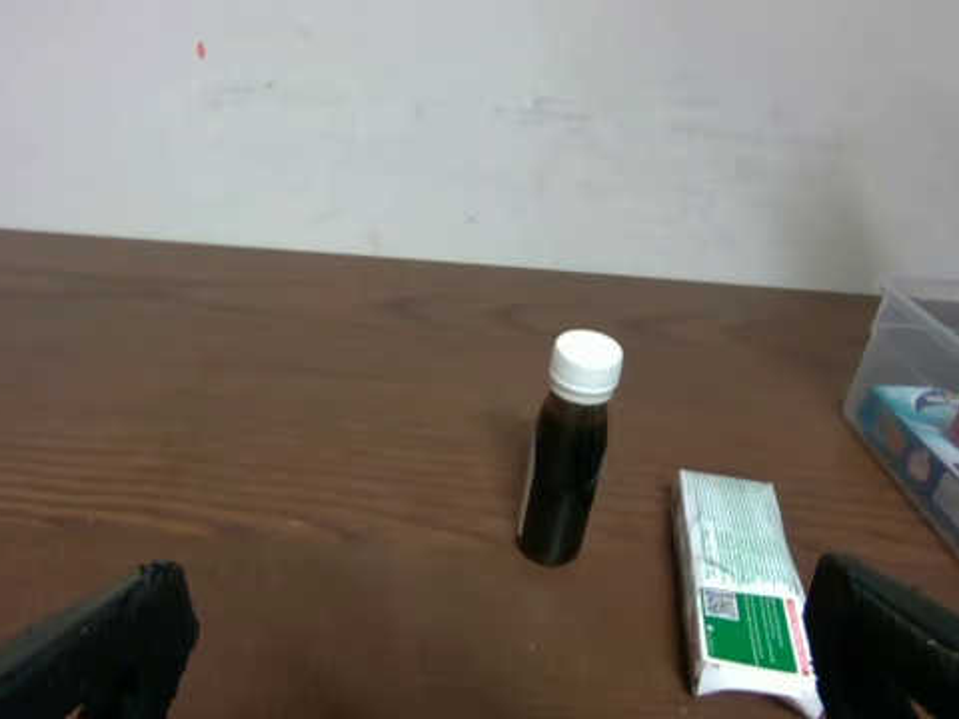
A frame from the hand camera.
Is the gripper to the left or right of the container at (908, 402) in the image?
left
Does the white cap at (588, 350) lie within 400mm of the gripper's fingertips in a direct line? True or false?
true
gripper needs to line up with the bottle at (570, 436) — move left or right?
right
